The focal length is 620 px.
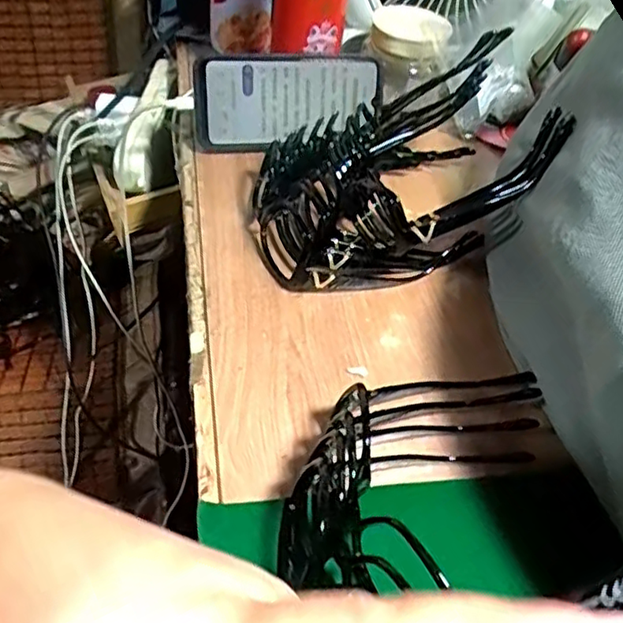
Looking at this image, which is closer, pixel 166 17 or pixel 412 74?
pixel 412 74

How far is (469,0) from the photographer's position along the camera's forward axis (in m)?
0.616

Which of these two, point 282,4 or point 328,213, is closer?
point 328,213

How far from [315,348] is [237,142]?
0.717 ft

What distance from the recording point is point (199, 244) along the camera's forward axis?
0.463 metres

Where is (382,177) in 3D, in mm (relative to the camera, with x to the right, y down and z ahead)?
(60, -113, 527)

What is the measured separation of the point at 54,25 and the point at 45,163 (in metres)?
0.185

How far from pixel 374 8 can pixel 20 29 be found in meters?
0.491

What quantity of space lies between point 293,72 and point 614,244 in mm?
328

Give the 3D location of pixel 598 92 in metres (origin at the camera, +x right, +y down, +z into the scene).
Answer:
(0.186, -0.142, 0.405)

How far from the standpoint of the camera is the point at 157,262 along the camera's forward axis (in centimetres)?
93.9

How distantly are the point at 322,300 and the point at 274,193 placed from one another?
3.48 inches

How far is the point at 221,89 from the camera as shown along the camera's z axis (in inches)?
20.48

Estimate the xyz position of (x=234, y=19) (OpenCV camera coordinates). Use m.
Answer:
(-0.078, -0.296, 0.633)

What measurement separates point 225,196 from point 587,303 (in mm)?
305

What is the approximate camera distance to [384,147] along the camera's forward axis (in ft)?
1.722

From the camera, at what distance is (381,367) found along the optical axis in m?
0.414

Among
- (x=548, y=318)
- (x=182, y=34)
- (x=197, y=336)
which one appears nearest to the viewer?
(x=548, y=318)

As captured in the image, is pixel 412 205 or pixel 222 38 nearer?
pixel 412 205

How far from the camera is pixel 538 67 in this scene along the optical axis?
673mm

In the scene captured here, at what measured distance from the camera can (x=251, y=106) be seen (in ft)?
1.740

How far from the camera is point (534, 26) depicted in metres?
0.637

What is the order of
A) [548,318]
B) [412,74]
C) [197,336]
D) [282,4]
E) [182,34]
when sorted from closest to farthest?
[548,318], [197,336], [282,4], [412,74], [182,34]
